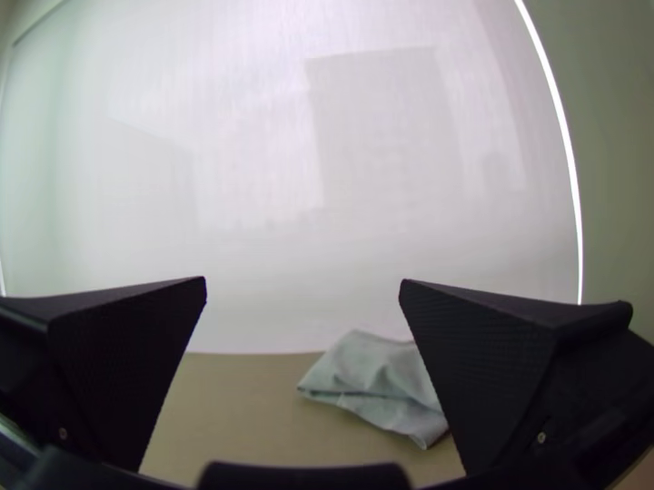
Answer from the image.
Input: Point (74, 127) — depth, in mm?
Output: 620 mm
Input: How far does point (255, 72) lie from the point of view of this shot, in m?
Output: 0.580 m
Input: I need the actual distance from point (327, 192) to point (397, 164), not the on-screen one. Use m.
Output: 0.146 m
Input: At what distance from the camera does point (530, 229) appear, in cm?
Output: 57.0 cm
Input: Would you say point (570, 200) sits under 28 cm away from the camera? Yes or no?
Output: no
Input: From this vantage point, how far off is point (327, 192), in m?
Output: 0.591 m
